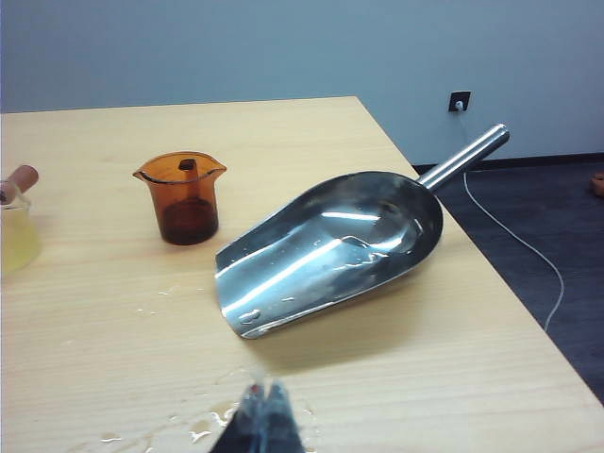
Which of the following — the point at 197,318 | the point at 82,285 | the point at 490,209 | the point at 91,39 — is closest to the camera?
the point at 197,318

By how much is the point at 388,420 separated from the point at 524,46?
195.7 cm

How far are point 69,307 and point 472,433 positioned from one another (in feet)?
0.887

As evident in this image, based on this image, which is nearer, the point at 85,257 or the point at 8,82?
the point at 85,257

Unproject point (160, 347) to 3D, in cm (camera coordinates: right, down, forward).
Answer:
(-9.3, 7.8, 27.4)

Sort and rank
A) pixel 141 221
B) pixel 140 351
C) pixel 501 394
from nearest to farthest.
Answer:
pixel 501 394, pixel 140 351, pixel 141 221

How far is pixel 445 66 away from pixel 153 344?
1.805 m

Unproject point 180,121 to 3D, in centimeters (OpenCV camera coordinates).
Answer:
(-18.0, -14.8, 61.1)

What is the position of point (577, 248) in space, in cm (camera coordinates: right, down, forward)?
(97.9, 8.5, 156.5)

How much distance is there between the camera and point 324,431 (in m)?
0.228

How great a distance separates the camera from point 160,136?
22.28 inches

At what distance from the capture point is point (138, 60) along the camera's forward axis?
156.5 cm

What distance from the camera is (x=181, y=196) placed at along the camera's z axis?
1.105ft

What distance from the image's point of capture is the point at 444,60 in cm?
176.8

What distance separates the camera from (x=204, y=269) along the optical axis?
339mm

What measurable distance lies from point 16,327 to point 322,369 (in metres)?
0.206

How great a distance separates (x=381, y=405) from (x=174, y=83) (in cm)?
161.7

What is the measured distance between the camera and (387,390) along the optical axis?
9.82 inches

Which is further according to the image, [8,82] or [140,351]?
[8,82]

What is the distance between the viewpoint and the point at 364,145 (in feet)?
1.801

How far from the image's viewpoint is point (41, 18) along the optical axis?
1.454m

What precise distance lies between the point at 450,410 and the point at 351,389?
5.5 cm

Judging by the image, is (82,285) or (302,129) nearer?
(82,285)
